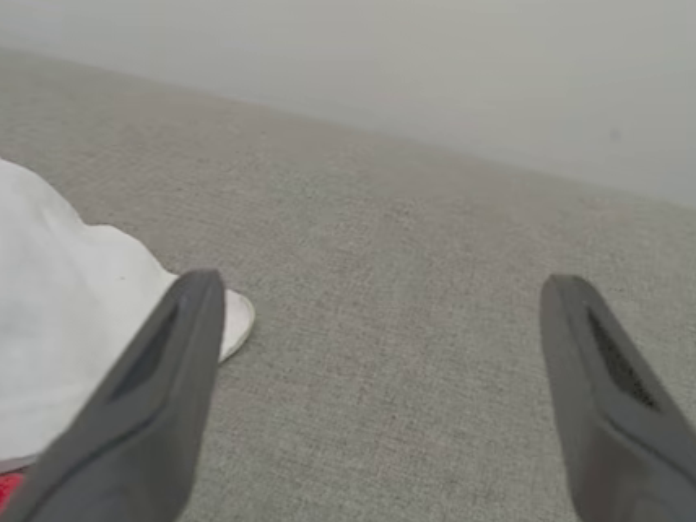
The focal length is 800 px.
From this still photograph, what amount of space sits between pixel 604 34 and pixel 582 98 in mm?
54

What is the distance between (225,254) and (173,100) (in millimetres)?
179

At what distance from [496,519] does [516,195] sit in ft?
0.683

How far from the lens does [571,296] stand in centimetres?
10.0

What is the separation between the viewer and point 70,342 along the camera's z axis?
238 mm

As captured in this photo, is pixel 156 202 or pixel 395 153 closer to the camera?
pixel 156 202

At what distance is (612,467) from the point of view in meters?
0.081

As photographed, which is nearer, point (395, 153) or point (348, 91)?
point (395, 153)

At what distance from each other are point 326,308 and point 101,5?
522mm

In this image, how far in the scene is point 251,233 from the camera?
13.26 inches

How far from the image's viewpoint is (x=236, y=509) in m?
0.229

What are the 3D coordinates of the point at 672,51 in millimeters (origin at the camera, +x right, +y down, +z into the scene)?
(246, -161, 594)

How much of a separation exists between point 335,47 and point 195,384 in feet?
1.994

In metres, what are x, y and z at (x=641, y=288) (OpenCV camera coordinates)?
(0.126, 0.011, 0.341)

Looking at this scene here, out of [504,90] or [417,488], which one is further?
[504,90]

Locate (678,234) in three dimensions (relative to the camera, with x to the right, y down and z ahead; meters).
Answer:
(0.167, -0.014, 0.399)

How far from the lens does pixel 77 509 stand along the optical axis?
7.4 cm

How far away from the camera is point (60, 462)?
79 mm

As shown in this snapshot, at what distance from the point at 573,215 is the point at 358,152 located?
11.8cm

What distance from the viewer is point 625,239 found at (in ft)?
1.247

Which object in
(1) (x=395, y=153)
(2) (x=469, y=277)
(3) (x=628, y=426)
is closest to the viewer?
(3) (x=628, y=426)

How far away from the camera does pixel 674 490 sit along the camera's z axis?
0.074 m

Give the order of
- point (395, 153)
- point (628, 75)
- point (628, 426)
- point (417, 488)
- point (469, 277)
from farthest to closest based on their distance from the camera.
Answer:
point (628, 75) → point (395, 153) → point (469, 277) → point (417, 488) → point (628, 426)
